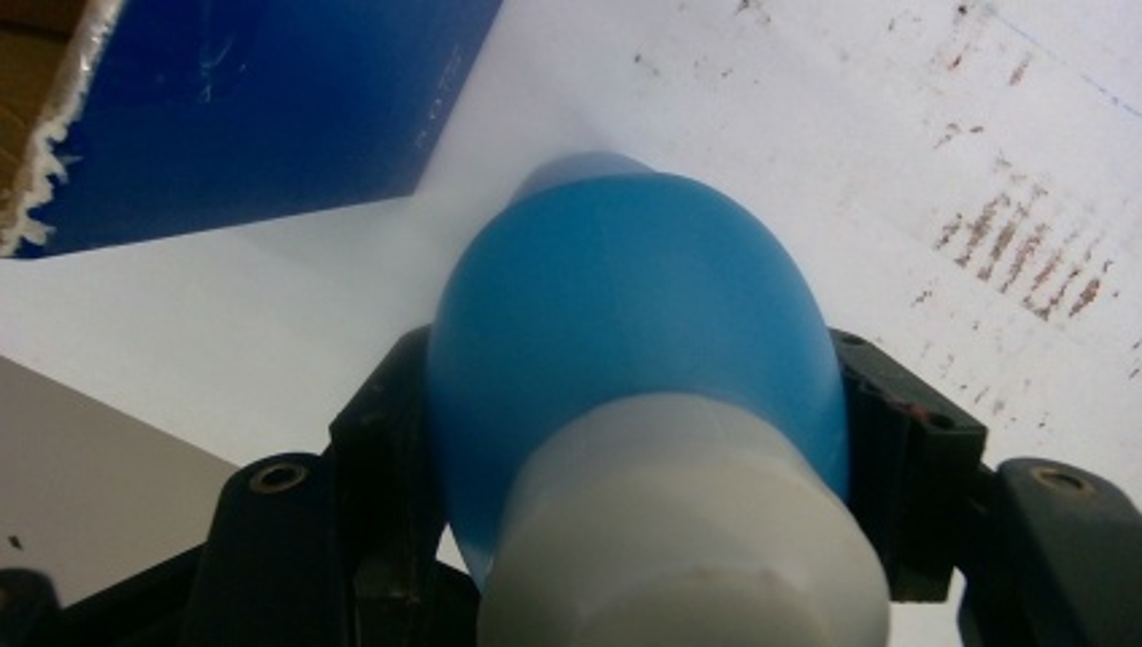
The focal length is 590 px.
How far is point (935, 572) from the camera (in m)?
0.078
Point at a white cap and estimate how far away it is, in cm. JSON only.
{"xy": [682, 540], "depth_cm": 5.0}
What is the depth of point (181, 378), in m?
0.239
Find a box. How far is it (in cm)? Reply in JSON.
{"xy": [227, 114], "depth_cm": 8.0}
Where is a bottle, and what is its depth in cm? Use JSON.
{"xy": [639, 438], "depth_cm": 5.9}
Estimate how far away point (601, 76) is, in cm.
21.0
